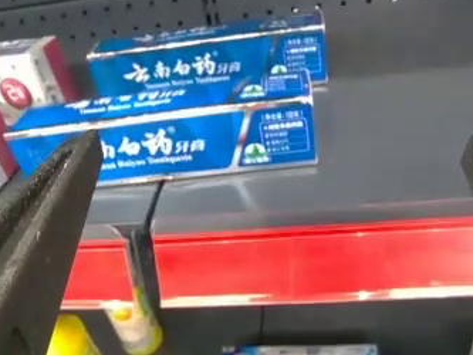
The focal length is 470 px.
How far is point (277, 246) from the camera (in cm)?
24.3
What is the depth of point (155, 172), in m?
0.286
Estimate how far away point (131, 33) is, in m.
0.498
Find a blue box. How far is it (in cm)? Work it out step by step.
Location: (178, 132)
Endpoints: (11, 149), (311, 117)
Span in the image = sqrt((311 - 11)**2 + (149 - 117)**2) = 302 px
Real span ~ 18.0 cm
Depth = focal length * real span / span in the image = 470 * 18.0 / 302 = 28.0 cm
